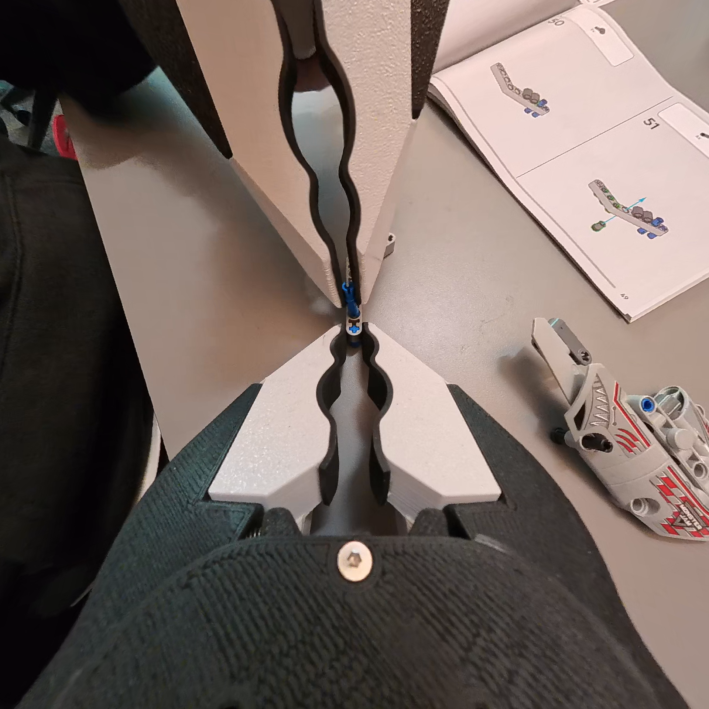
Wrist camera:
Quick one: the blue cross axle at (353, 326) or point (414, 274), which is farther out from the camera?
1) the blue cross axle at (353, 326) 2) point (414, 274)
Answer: 2
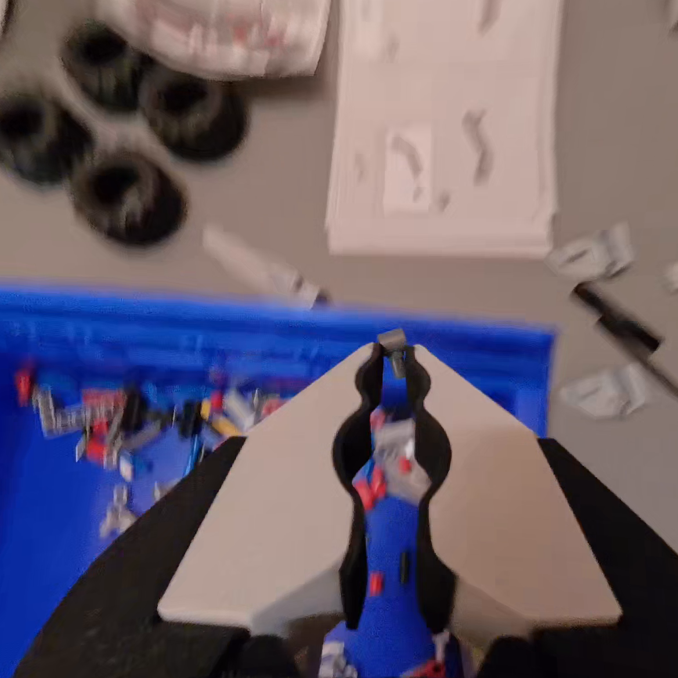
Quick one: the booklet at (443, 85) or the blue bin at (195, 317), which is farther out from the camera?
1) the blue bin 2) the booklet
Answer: 2
